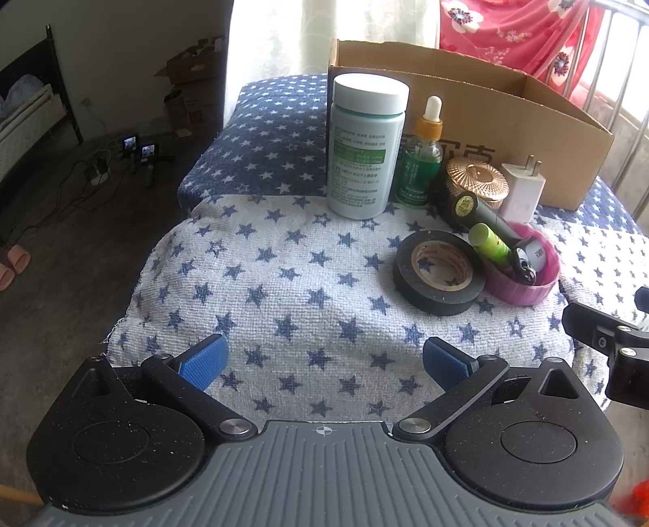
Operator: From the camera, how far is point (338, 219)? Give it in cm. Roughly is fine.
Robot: 24 centimeters.
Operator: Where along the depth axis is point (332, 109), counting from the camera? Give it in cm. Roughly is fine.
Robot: 18 centimeters.
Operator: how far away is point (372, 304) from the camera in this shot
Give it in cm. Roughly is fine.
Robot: 18 centimeters.
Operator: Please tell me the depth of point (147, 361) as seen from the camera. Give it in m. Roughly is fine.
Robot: 0.08 meters.
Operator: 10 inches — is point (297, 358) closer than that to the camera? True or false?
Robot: True.
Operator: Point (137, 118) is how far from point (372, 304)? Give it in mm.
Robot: 2019 millimeters.
